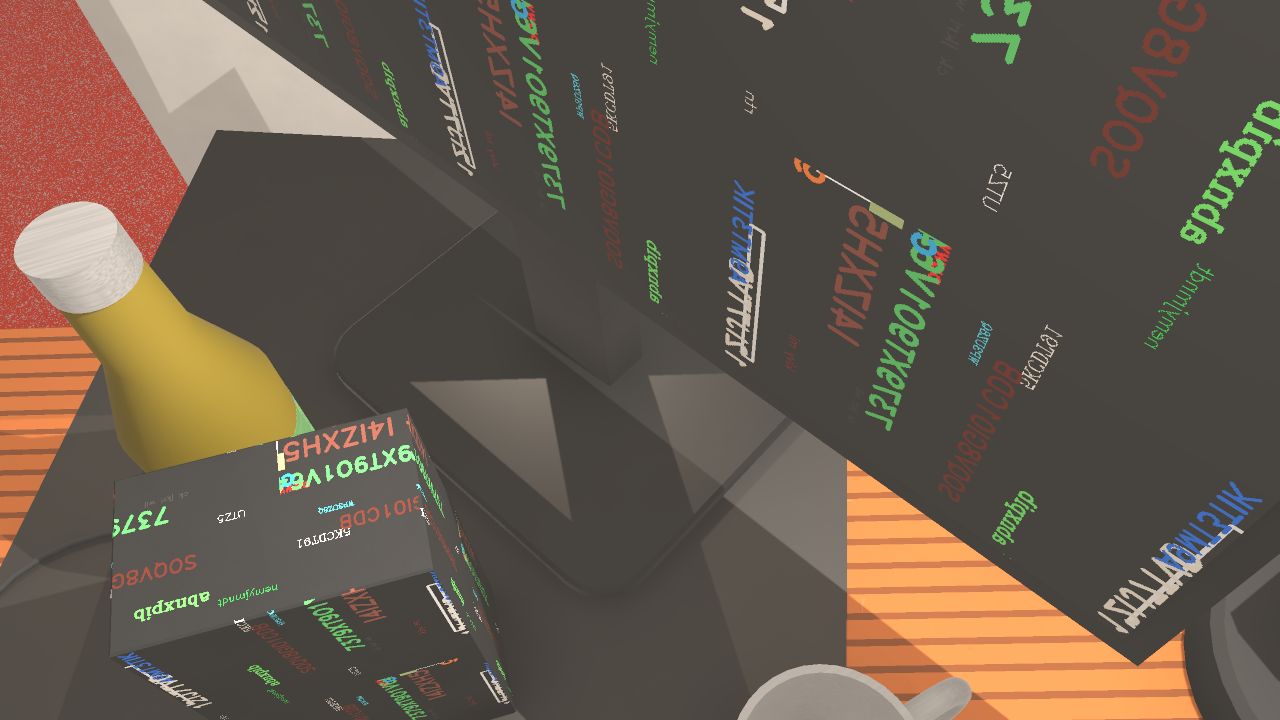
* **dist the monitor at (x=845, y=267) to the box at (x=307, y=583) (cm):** 18.6
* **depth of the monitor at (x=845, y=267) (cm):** 29.1
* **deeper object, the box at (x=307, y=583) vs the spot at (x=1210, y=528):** box at (x=307, y=583)
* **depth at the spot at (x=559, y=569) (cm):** 46.5
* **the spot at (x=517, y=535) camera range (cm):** 47.7
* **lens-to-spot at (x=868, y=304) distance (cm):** 29.5
